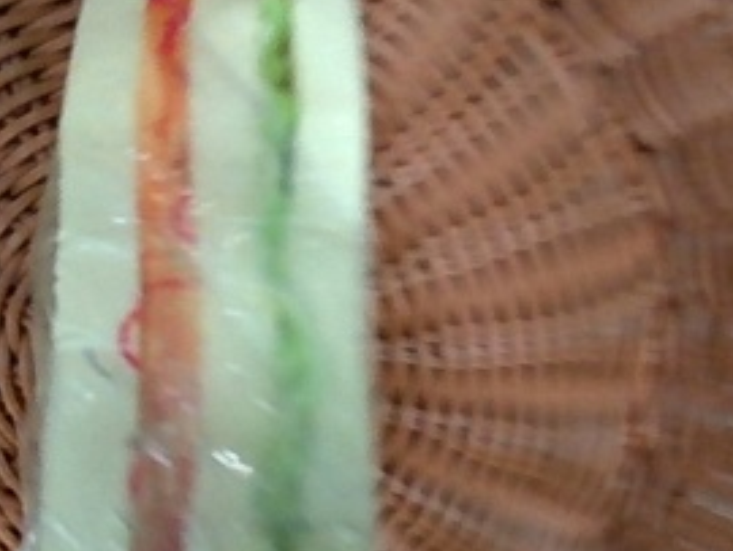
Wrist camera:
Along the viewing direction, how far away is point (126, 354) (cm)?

14.9 cm

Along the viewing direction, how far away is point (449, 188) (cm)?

22.3 cm

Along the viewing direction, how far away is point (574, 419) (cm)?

23.9 cm

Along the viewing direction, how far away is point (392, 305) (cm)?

22.7 cm

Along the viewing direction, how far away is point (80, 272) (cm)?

15.2 cm

